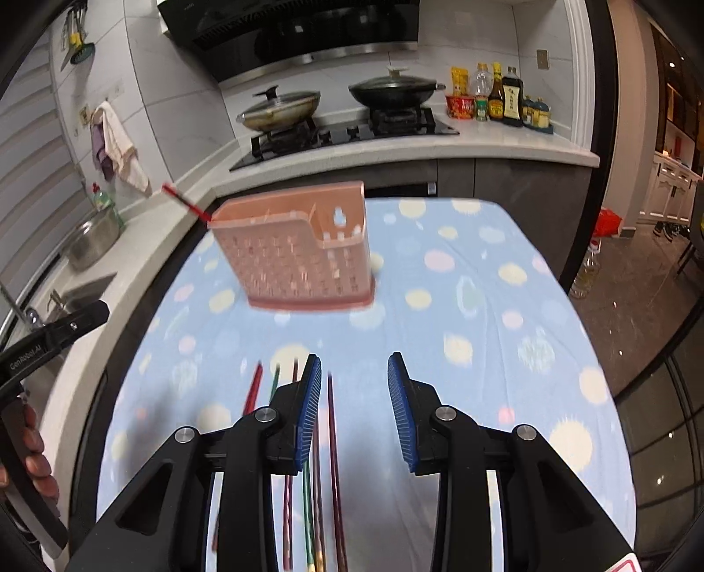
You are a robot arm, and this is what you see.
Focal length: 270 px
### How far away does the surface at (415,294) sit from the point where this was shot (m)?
0.356 m

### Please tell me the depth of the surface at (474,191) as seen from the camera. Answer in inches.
29.4 in

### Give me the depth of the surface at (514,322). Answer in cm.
29.7 cm

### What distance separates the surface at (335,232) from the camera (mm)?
342 mm

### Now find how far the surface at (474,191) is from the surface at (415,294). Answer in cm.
58.3 cm

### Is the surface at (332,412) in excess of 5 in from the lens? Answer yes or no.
yes

